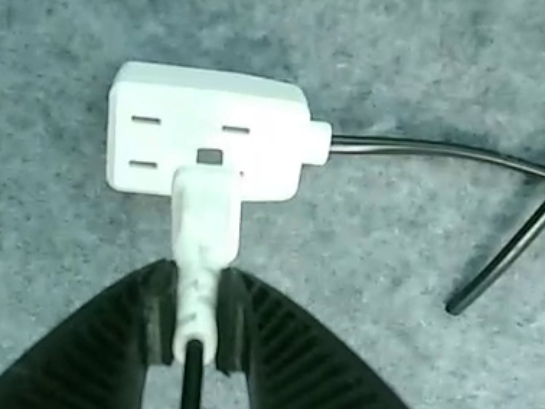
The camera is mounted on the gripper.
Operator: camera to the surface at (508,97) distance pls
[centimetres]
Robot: 17.4 centimetres
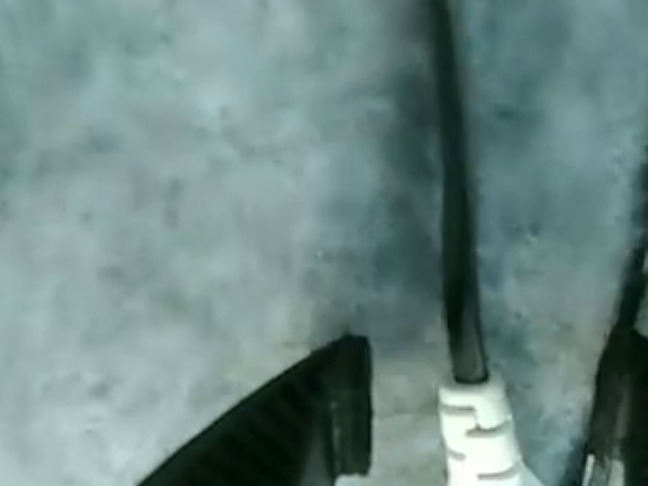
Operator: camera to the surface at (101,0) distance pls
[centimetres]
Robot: 10.0 centimetres
